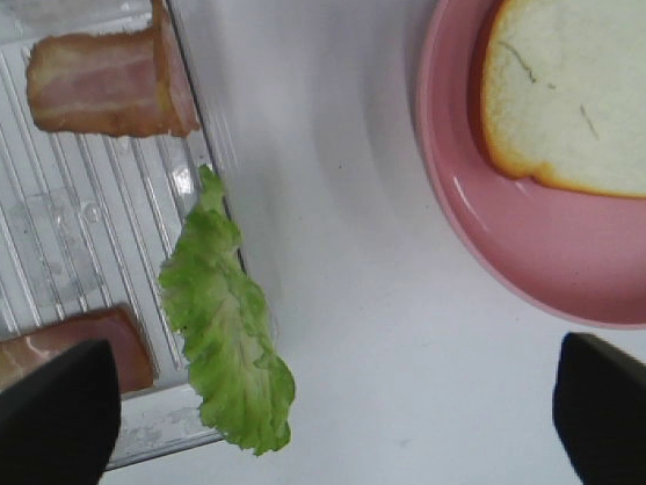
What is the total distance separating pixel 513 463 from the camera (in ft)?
1.018

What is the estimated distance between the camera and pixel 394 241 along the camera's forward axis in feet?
0.925

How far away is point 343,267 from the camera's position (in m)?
0.282

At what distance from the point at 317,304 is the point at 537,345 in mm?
118

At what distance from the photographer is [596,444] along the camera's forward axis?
106 mm

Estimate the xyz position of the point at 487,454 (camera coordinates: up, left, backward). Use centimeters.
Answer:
(-11.2, -8.8, -30.8)

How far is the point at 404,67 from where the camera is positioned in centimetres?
26.6

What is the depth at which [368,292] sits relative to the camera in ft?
0.938

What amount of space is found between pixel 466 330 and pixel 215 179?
0.506 ft

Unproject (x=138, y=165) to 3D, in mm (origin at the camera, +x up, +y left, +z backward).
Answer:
(35, 84, -264)

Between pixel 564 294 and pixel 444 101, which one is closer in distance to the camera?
pixel 444 101

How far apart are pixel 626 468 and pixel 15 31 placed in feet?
0.888

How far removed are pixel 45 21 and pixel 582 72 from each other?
0.234 m

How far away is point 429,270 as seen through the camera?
11.27 inches

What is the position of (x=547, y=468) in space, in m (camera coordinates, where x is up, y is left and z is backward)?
(-0.122, -0.122, -0.313)

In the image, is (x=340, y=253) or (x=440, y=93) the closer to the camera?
(x=440, y=93)

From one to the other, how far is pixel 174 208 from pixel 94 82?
63mm

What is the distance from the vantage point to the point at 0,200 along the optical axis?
262mm

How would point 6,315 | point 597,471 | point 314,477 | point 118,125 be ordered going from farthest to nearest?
1. point 314,477
2. point 6,315
3. point 118,125
4. point 597,471

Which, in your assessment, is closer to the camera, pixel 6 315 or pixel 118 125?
pixel 118 125

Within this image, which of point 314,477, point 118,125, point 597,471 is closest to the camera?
point 597,471

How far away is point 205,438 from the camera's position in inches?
9.60

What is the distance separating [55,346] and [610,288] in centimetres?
26.8
